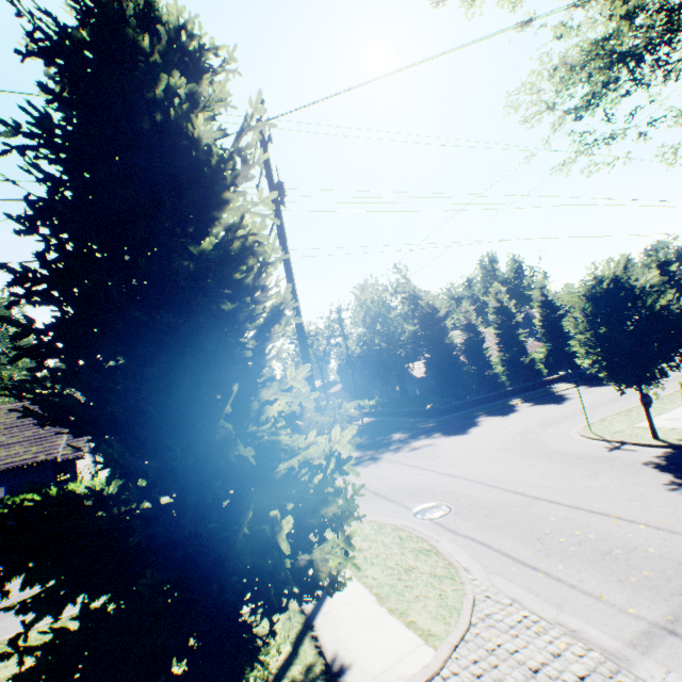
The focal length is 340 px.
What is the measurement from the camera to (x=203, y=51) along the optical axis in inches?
227

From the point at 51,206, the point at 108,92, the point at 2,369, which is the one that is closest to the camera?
the point at 108,92

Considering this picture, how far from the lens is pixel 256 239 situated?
600cm

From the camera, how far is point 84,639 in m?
3.30

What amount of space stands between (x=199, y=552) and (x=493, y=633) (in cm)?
442

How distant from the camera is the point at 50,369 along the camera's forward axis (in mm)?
4426

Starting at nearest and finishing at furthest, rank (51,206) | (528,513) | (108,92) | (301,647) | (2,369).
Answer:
(108,92) → (51,206) → (301,647) → (528,513) → (2,369)

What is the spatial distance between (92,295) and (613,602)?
8.96 meters

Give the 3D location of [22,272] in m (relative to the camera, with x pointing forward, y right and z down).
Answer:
(4.94, -4.61, -1.00)

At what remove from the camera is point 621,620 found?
15.7 ft

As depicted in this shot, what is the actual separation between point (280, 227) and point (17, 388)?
6.43m

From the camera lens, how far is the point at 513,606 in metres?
5.48

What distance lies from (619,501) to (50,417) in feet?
37.2

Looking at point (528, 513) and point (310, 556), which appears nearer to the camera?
point (310, 556)

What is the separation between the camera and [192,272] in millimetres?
4629

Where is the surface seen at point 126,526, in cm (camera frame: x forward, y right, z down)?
(470, -296, 256)

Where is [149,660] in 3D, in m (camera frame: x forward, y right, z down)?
(3.77, -2.11, 3.53)

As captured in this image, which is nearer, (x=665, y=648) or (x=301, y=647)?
(x=665, y=648)

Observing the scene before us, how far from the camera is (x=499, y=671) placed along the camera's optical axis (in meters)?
4.38

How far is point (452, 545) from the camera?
777 cm

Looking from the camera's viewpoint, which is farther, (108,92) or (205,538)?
(108,92)

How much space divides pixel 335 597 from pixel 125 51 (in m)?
10.2

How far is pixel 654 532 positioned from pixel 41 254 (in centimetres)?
1134
